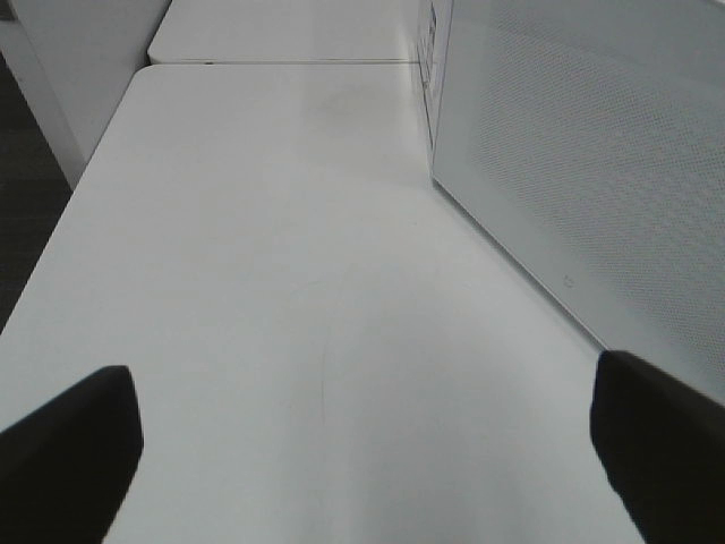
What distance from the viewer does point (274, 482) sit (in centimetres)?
35.8

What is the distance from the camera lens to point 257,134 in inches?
23.89

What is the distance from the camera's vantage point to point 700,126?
28.3 centimetres

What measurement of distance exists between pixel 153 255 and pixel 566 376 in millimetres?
351

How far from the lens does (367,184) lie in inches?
21.74

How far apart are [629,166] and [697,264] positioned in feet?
0.219

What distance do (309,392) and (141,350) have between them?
13.4 cm

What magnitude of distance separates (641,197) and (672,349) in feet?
0.330

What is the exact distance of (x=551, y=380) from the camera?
407mm

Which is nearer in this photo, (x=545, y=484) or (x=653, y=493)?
(x=653, y=493)

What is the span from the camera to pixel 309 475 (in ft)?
1.184

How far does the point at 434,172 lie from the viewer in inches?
21.51

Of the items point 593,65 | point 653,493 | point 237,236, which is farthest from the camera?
point 237,236

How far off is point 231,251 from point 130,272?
0.278ft

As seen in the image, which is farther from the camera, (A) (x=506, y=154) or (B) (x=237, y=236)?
(B) (x=237, y=236)

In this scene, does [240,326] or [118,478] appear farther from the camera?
[240,326]

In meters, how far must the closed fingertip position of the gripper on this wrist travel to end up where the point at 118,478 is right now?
0.050

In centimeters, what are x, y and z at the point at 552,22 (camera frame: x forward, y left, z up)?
(34.3, -11.7, 13.7)

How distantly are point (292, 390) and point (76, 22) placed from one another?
426 mm

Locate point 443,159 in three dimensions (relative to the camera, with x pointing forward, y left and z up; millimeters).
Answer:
(521, -77, 82)

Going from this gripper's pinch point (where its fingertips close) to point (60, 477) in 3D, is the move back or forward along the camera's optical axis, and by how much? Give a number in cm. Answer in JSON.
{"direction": "back", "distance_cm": 2.9}

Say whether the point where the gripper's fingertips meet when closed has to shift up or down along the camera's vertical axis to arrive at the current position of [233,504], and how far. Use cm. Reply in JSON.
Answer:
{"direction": "down", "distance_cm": 12.8}

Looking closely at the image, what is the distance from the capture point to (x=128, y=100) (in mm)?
652

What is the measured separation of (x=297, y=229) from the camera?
51.0cm

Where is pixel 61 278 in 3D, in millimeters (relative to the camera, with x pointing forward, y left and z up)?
(474, 251, -26)

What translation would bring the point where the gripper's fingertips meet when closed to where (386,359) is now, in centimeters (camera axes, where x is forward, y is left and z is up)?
(29.8, -2.0, -5.3)

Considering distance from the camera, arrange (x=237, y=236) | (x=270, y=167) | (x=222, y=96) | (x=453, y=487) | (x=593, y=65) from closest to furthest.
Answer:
(x=593, y=65)
(x=453, y=487)
(x=237, y=236)
(x=270, y=167)
(x=222, y=96)
